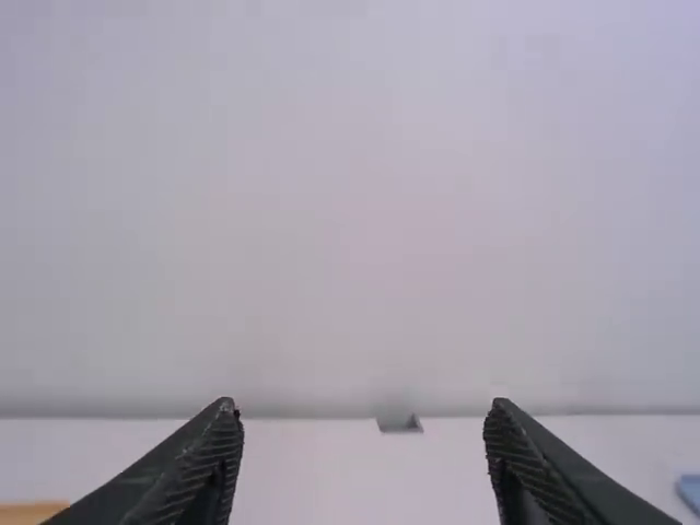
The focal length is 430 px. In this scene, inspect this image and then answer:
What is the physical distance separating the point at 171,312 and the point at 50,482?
0.678 ft

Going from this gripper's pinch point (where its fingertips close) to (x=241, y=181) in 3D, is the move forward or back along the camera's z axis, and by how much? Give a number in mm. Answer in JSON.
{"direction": "forward", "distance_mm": 400}

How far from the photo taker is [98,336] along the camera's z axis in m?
0.516

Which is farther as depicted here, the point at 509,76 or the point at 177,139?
the point at 509,76

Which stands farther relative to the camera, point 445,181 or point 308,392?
point 308,392

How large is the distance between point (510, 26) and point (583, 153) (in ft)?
0.644

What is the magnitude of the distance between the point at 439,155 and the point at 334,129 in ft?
0.444

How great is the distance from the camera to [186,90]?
45.4 cm

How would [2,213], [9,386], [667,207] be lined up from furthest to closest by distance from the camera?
[667,207] > [9,386] > [2,213]

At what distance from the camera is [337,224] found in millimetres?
534

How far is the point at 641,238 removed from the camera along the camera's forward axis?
2.120 feet

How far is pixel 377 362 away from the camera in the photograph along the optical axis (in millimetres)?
614

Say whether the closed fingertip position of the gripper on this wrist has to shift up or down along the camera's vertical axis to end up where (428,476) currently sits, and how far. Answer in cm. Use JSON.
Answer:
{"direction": "down", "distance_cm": 22.9}

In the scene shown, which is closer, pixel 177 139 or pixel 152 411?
pixel 177 139

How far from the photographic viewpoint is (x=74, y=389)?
0.530 metres

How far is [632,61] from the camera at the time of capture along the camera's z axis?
1.800ft

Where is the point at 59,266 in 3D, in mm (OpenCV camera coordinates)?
(-341, 0, 481)

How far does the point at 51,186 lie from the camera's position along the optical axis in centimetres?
45.5

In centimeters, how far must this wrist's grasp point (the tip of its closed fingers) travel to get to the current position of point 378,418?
58.0

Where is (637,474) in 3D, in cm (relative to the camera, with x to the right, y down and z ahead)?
(39.7, 29.7, 60.5)

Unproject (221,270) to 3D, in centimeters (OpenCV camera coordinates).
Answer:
(-16.9, 0.5, 52.3)

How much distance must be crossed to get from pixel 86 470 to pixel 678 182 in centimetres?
85.7

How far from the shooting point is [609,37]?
531mm

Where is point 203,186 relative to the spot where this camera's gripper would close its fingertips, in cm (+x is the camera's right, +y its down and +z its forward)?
(-17.8, -12.6, 39.3)

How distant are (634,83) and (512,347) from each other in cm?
40.2

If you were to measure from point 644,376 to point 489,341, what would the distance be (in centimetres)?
33.7

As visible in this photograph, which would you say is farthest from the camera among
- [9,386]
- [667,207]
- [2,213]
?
[667,207]
